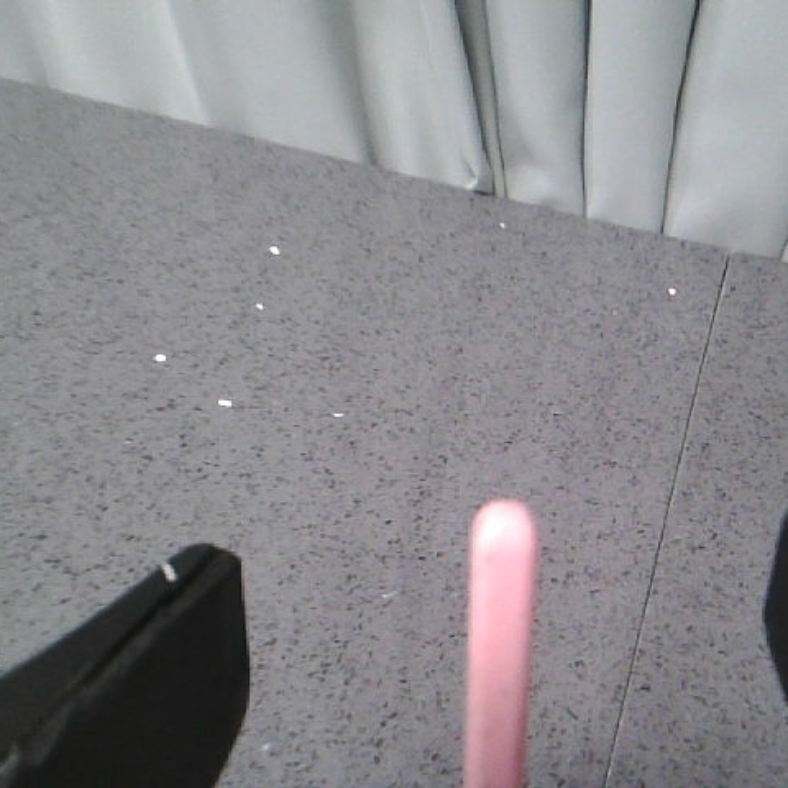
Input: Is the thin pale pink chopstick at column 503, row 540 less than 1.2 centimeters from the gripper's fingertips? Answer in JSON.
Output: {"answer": false}
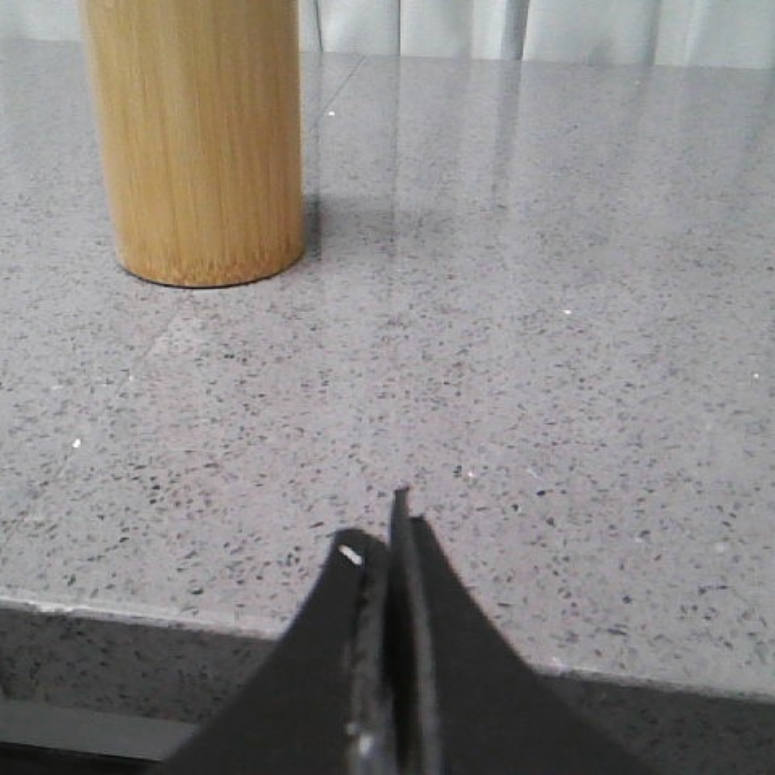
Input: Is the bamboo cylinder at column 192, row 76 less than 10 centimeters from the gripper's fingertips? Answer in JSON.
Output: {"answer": false}
